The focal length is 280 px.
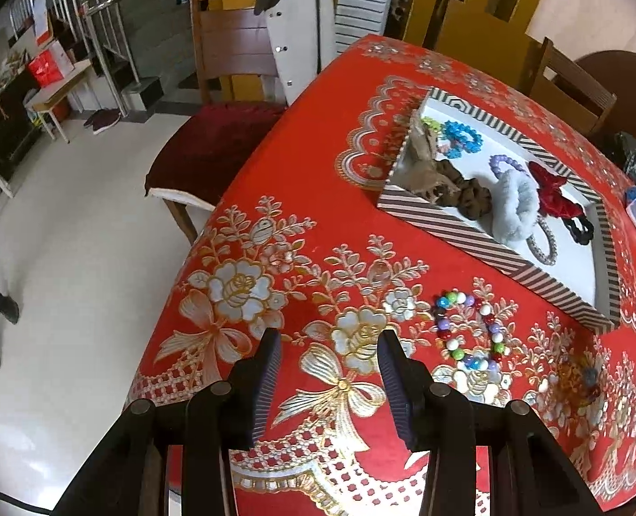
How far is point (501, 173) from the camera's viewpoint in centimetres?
27.8

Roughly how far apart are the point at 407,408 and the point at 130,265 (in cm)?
123.5

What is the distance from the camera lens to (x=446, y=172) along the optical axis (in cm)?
24.7

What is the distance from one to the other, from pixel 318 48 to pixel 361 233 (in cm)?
75.2

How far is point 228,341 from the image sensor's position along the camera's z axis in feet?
0.621

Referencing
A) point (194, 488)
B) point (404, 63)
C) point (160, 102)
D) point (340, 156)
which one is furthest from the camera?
point (160, 102)

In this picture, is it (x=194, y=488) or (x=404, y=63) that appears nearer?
(x=194, y=488)

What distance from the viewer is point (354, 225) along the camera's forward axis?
238mm

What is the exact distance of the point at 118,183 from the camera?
1193 mm

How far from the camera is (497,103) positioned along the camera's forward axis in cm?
38.8

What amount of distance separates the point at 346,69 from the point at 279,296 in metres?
0.382

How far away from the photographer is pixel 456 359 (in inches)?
7.48

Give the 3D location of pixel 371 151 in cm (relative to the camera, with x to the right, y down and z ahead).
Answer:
(5.6, -11.6, 28.1)

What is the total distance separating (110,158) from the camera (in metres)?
1.285

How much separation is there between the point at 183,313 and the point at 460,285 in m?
0.231

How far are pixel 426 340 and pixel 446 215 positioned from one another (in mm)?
101

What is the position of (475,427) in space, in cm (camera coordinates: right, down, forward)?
(4.6, 4.9, 6.0)

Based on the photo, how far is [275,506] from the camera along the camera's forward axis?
0.446 ft

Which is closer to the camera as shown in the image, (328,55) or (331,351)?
(331,351)

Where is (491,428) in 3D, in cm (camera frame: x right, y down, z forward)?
(5.1, 5.0, 5.8)

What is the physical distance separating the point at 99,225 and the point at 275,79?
3.511 ft

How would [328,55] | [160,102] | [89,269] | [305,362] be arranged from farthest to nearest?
[160,102] → [89,269] → [328,55] → [305,362]

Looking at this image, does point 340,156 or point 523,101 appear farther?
point 523,101
